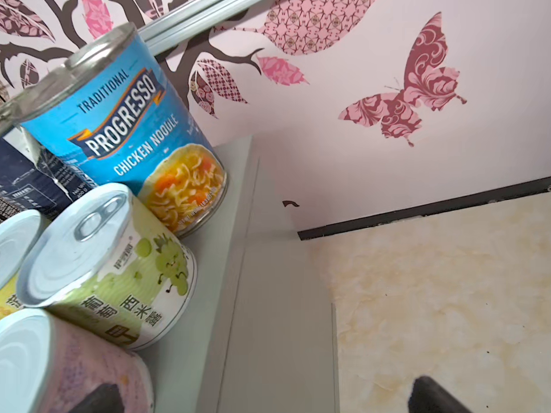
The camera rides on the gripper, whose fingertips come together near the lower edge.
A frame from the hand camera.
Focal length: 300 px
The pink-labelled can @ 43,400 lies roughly 0.08 metres from the fingertips.
